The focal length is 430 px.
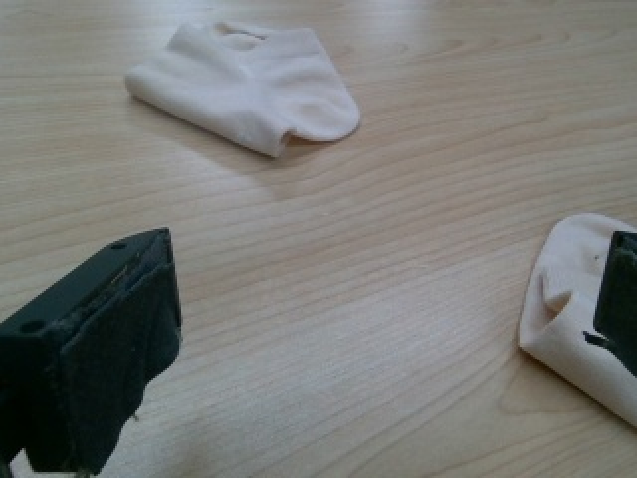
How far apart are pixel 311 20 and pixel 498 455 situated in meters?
0.28

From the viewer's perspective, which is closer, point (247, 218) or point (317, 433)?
point (317, 433)

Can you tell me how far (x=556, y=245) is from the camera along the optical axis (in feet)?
0.62

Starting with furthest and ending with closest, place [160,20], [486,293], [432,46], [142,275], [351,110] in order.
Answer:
[432,46]
[160,20]
[351,110]
[486,293]
[142,275]

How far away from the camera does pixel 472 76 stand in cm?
27.8

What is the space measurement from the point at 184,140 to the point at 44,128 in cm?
5.8

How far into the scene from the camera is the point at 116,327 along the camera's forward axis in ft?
0.23

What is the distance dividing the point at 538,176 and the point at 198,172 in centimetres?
17.0

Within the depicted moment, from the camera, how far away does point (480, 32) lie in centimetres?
32.6

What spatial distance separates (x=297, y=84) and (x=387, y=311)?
0.13 metres

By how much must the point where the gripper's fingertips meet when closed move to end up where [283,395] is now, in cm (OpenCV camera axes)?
(-2.6, 4.0, 2.0)

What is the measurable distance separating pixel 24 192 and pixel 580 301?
209 millimetres

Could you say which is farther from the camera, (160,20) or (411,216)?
(160,20)

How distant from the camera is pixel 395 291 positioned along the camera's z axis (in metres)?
0.16

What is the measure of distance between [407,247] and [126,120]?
0.459 feet

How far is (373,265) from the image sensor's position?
0.17 meters

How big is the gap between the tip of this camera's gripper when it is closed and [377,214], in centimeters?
7.7

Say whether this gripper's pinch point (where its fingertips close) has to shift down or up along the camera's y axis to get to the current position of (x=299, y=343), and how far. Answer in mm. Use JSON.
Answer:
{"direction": "down", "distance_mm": 27}

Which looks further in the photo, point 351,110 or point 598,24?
point 598,24

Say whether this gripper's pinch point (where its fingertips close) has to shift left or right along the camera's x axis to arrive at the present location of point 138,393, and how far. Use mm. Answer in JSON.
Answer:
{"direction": "left", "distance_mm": 47}

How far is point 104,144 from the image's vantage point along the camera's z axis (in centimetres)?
19.1

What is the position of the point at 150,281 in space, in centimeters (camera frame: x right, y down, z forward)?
(-3.0, 0.8, 7.8)

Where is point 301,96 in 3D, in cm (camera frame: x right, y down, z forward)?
(-0.8, -7.2, 22.1)

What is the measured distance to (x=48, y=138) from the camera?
7.45 inches

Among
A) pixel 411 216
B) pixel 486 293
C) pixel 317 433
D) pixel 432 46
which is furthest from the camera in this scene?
pixel 432 46

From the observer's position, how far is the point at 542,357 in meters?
0.15

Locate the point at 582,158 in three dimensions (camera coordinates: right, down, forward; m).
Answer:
(0.151, -0.046, 0.237)
